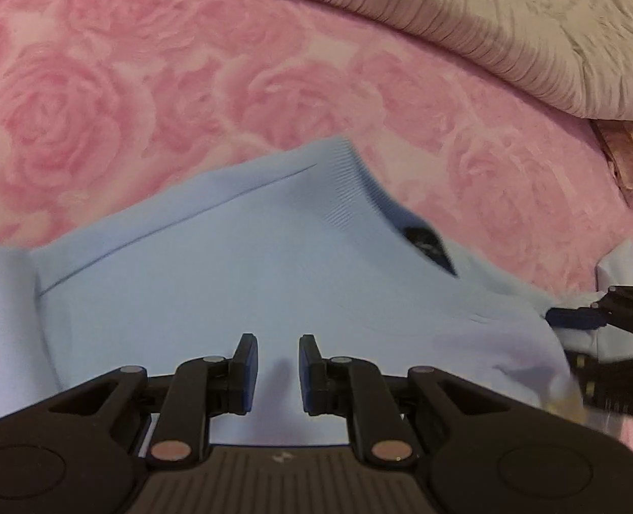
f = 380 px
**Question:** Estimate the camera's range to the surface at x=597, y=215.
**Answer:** 38.3 cm

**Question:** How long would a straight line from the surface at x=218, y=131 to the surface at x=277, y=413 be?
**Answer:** 16.7 cm

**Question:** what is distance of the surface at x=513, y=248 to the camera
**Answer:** 28.7 cm

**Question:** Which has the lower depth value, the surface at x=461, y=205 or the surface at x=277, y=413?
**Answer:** the surface at x=277, y=413

